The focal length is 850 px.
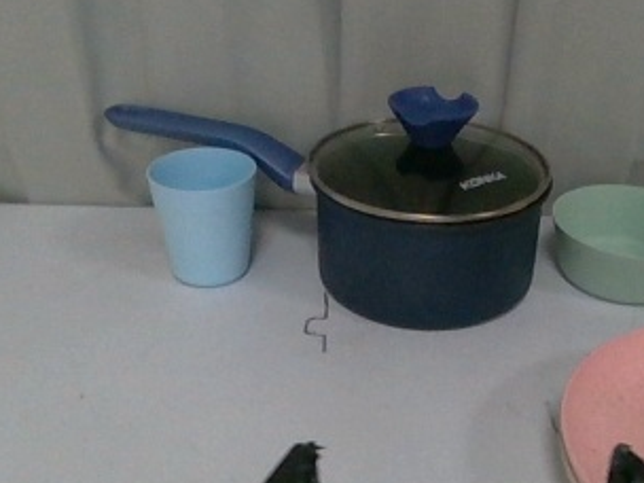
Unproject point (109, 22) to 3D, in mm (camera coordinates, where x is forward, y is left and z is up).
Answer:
(633, 155, 160)

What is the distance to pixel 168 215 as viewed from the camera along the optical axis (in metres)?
0.590

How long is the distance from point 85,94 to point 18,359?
0.710 ft

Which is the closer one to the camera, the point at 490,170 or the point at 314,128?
the point at 490,170

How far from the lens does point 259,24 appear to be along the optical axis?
24.57 inches

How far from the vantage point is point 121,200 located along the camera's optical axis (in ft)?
2.380

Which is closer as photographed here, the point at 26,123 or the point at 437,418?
the point at 437,418

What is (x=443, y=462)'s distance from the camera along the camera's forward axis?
18.01 inches

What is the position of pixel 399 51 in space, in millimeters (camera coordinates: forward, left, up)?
(628, -58, 140)

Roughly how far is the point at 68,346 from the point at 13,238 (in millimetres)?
165

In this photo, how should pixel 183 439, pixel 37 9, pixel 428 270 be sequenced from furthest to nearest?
pixel 37 9, pixel 428 270, pixel 183 439

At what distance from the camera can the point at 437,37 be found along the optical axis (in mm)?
621

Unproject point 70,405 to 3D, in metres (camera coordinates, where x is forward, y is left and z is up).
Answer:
(0.509, 0.149, -0.098)

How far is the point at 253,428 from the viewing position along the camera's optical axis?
48.6cm

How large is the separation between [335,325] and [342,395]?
0.074m

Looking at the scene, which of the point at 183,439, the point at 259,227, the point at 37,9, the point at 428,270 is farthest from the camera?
the point at 259,227

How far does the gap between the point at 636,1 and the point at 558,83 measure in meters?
0.079

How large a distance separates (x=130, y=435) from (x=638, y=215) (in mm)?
421

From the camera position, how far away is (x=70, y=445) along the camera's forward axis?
1.573 feet

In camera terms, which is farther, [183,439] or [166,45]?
[166,45]

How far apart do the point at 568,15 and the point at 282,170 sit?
23.3 centimetres

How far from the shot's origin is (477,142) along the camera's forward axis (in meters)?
0.618

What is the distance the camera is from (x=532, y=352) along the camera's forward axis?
547 mm
